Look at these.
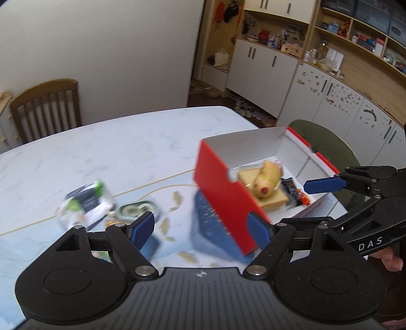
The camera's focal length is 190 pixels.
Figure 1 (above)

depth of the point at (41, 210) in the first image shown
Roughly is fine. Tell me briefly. I'd say 0.3 m.
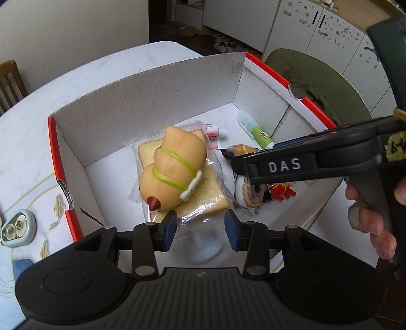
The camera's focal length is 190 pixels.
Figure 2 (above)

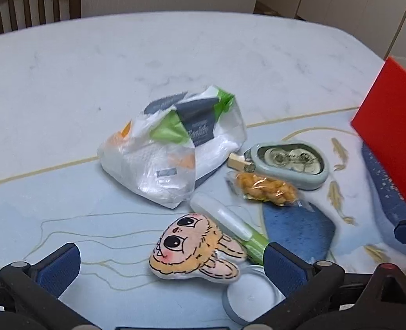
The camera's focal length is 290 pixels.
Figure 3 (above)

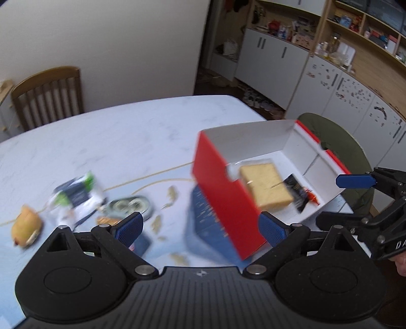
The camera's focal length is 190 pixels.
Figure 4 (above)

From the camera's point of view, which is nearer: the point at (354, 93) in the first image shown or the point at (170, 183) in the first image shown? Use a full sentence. Pretty sure it's the point at (170, 183) in the first image shown.
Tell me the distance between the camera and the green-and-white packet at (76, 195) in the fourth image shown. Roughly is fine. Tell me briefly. About 0.3 m from the camera.
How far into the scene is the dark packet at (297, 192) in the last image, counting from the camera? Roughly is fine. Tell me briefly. Its depth is about 0.4 m.
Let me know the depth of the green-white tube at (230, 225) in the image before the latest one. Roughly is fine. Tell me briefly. Looks like 0.2 m.
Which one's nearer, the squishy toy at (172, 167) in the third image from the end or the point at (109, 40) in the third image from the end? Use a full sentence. The squishy toy at (172, 167) in the third image from the end sits closer.
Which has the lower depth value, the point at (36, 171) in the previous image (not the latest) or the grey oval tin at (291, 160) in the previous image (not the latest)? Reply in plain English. Going with the point at (36, 171) in the previous image (not the latest).
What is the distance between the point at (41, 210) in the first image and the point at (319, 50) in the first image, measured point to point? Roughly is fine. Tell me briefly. About 2.6 m apart.
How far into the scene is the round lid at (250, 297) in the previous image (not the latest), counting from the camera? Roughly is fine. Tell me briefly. Roughly 0.2 m from the viewpoint.
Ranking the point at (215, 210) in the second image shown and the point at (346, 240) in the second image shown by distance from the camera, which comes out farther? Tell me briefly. the point at (346, 240) in the second image shown
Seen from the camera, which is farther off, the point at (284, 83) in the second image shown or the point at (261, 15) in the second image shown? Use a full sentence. The point at (261, 15) in the second image shown sits farther back.
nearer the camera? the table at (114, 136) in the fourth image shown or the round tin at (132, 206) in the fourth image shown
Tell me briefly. Going with the round tin.
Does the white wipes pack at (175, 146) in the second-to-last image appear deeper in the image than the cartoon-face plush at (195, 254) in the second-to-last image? Yes
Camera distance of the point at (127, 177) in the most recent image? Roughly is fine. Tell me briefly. Close to 0.4 m.
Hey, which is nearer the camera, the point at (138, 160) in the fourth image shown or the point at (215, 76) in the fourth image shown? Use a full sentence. That would be the point at (138, 160) in the fourth image shown.
